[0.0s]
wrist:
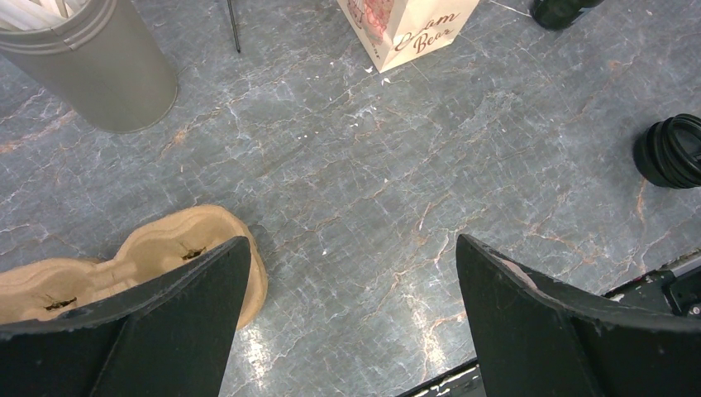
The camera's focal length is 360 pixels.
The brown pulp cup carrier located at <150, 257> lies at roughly 296 millimetres from the camera.
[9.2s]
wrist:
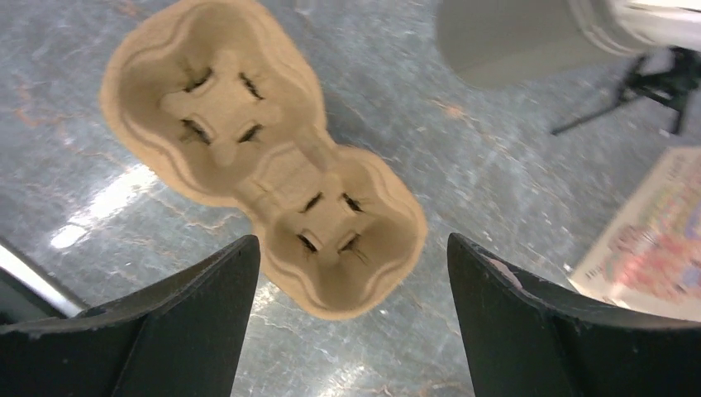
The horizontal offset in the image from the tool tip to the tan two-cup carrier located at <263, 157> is 53 millimetres to the left.
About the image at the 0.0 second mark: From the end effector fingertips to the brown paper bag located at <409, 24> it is 302 millimetres.
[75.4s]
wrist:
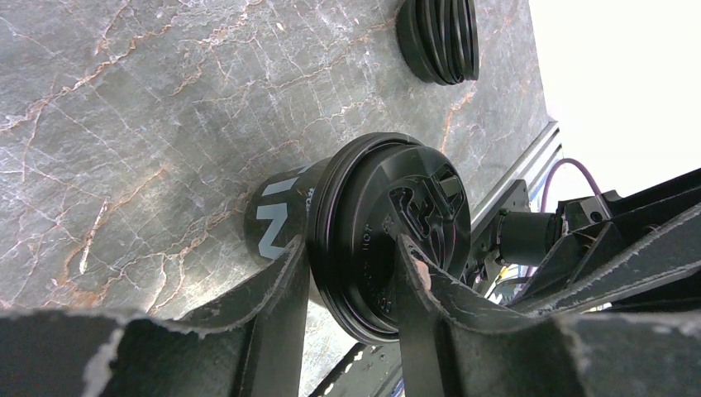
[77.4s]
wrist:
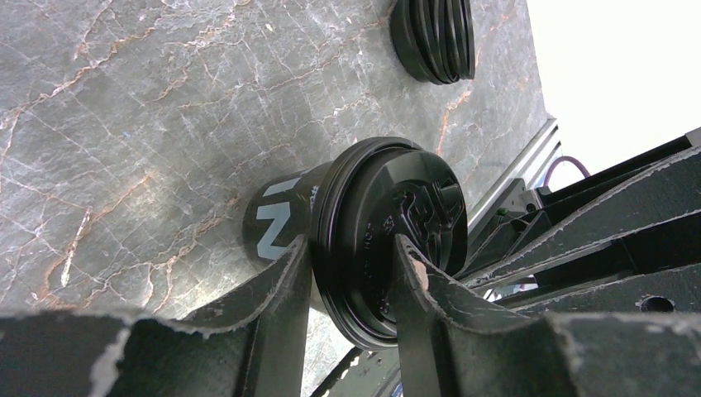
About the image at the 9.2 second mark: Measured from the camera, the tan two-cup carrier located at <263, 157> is 212 millimetres away.
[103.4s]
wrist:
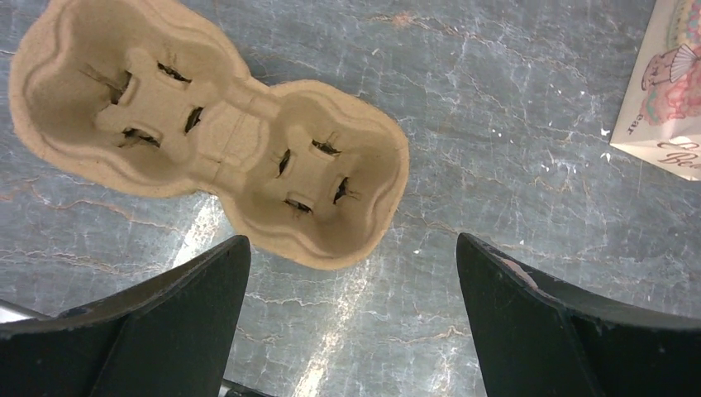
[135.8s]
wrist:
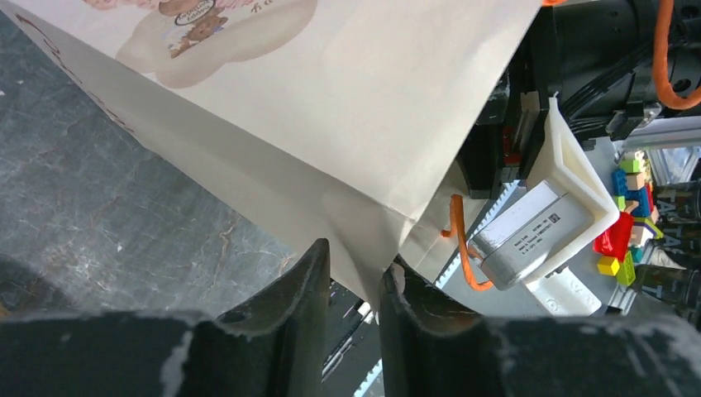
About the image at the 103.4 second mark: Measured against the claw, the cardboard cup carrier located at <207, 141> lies left.
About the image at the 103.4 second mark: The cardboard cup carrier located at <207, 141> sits 199 millimetres from the camera.
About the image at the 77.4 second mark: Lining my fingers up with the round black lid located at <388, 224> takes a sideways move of 15 millimetres to the right.
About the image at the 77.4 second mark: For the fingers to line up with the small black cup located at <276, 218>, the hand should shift 36 millimetres to the left.
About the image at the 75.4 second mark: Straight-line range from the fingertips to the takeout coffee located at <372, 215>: 21 millimetres.
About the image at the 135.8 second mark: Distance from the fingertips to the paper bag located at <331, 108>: 64 millimetres.
